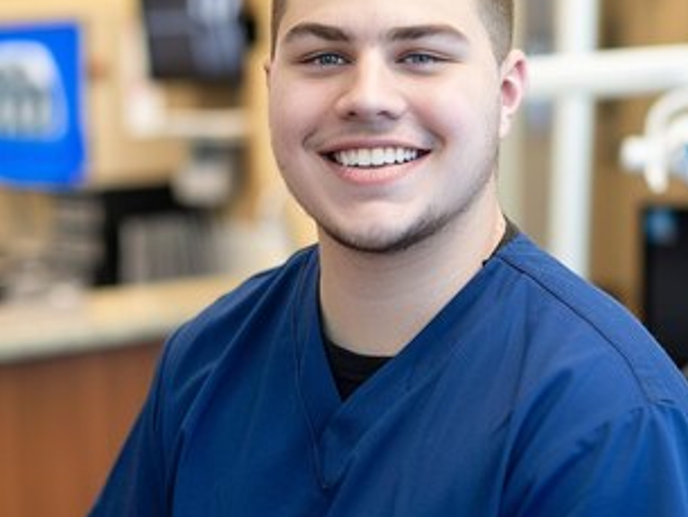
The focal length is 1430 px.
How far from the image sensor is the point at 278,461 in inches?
47.9

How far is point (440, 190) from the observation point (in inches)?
44.8

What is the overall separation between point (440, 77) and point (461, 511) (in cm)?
34

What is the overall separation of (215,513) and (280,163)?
31cm

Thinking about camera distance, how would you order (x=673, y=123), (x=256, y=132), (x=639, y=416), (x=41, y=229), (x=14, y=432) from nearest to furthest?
(x=639, y=416) < (x=673, y=123) < (x=14, y=432) < (x=256, y=132) < (x=41, y=229)

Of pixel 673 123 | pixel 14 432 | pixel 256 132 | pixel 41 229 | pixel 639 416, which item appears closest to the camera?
pixel 639 416

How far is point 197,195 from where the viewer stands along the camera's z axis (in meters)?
4.32

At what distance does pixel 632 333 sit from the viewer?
1.13 meters

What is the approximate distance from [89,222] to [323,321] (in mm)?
3289

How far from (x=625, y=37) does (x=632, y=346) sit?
22.4 feet

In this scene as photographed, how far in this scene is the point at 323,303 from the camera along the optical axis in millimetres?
1267

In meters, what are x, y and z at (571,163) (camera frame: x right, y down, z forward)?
(0.32, -0.13, 2.03)

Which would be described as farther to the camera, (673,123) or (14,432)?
(14,432)

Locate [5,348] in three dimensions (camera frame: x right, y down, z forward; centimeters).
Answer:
(-62, 16, 262)

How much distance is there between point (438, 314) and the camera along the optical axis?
118cm

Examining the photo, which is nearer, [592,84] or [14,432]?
[592,84]

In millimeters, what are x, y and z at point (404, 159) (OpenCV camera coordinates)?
(48, -78, 1129)

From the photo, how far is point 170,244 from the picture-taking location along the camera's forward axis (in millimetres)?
4410

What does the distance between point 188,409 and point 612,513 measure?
1.46ft

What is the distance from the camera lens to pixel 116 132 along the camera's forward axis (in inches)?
178

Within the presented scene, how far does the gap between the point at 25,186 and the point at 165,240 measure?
2.14ft

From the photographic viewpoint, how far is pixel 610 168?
8017 mm

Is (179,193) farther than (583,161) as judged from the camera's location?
Yes
